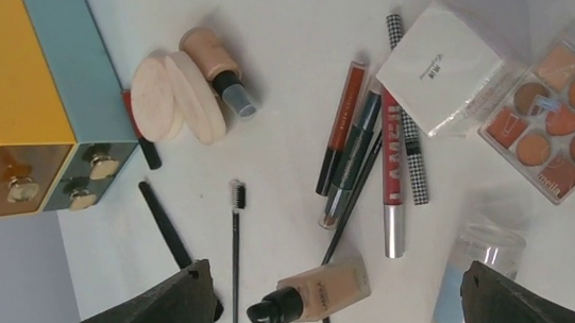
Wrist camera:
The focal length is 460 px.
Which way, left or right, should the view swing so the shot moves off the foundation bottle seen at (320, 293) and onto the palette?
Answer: Right
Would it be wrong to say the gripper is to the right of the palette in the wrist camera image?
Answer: Yes
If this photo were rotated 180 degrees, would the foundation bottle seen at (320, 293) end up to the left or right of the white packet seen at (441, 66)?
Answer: Right
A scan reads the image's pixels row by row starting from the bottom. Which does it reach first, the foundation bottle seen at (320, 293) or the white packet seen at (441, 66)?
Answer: The foundation bottle
